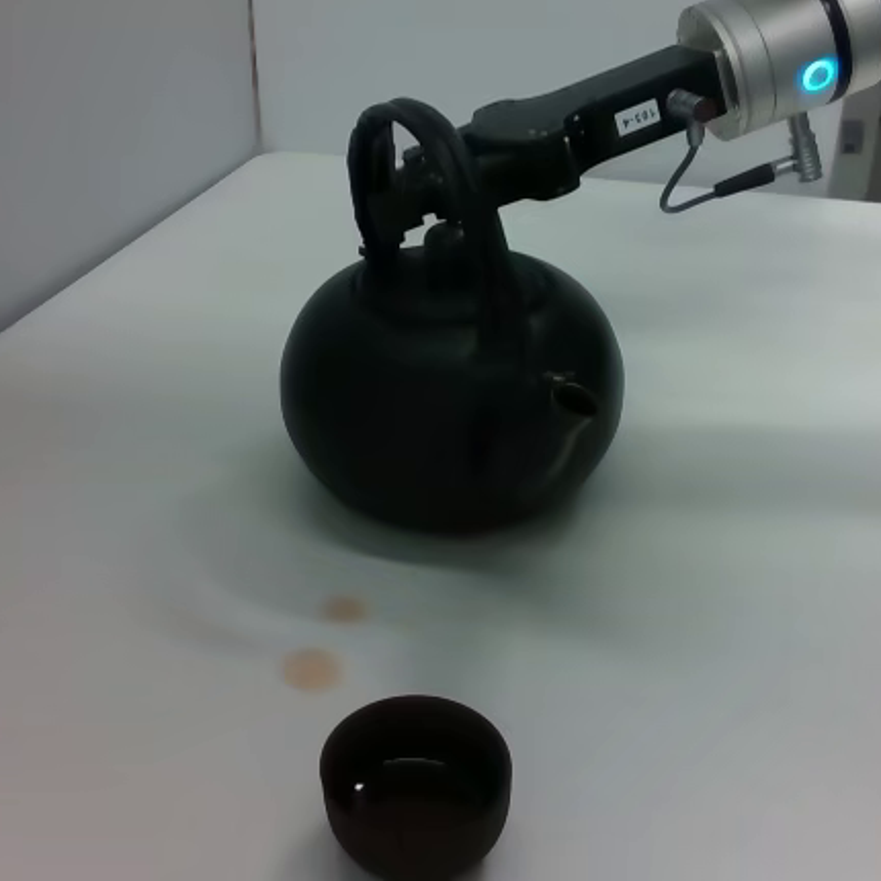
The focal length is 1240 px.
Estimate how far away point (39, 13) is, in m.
0.641
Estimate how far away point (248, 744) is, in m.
0.380
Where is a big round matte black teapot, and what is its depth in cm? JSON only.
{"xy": [453, 384], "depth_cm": 42.8}
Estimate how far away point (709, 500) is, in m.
0.494
